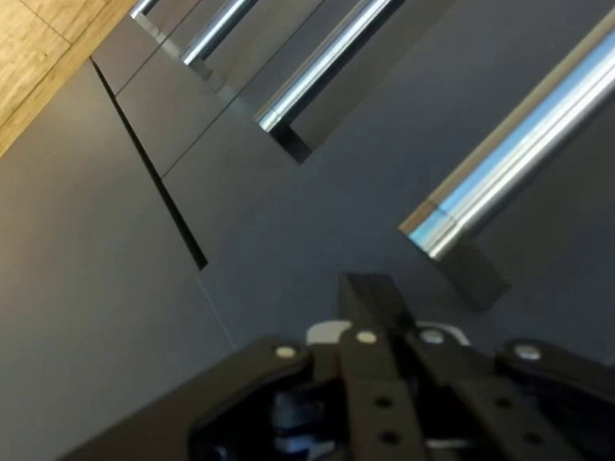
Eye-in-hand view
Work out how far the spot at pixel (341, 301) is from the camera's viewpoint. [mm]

158 millimeters

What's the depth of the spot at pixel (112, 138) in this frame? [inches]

20.5 inches

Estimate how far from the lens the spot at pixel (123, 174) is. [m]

0.451 meters

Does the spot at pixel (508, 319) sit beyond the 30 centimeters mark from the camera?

no

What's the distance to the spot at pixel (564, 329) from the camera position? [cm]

16.0 centimeters

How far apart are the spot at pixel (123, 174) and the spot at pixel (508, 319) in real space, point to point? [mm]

355 millimeters

